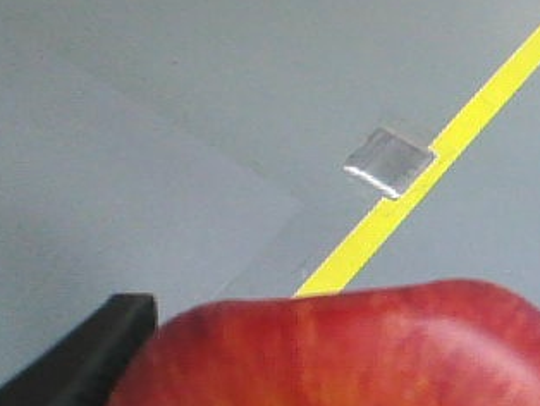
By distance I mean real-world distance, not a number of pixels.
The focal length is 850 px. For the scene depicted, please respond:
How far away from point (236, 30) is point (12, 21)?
47.8 centimetres

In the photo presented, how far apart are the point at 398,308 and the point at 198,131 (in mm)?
1462

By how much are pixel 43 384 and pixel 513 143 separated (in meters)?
1.377

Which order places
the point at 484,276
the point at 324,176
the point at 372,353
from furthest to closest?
the point at 324,176 > the point at 484,276 > the point at 372,353

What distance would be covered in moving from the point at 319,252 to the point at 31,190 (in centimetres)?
52.7

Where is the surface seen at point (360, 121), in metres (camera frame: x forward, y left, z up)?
(1.491, -0.159, 0.145)

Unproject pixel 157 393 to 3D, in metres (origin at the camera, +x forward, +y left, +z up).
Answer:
(0.099, 0.012, -0.021)

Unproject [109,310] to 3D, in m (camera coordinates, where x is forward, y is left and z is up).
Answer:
(0.121, 0.022, -0.014)

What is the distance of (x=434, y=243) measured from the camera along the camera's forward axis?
1314mm

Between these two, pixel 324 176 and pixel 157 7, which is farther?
pixel 157 7

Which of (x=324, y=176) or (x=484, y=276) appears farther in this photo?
(x=324, y=176)

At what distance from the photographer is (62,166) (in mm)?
1551

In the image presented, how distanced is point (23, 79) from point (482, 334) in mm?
1702

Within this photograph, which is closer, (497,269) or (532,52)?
(497,269)

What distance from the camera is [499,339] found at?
0.314 ft

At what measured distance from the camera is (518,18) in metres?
1.573

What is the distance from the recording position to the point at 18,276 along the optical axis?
4.681 ft

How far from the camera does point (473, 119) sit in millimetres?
1445

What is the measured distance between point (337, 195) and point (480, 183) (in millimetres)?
236

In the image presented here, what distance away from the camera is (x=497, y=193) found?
1.347 meters

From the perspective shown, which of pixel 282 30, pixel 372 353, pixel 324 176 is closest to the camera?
pixel 372 353

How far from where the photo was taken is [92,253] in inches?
56.12

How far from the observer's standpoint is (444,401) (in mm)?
93
